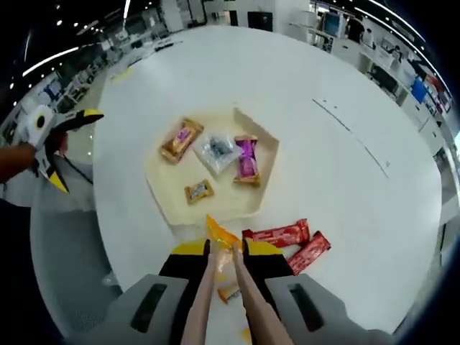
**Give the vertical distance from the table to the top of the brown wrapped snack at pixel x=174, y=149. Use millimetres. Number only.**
31

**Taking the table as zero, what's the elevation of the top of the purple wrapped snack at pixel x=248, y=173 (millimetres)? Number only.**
24

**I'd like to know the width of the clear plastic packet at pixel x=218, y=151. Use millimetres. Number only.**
60

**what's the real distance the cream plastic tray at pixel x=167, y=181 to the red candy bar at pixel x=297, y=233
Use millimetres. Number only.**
219

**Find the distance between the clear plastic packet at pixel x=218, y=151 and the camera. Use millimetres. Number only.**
242

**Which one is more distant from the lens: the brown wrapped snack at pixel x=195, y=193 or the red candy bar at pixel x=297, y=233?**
brown wrapped snack

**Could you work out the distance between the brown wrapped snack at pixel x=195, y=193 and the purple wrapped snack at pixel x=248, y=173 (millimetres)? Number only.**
83

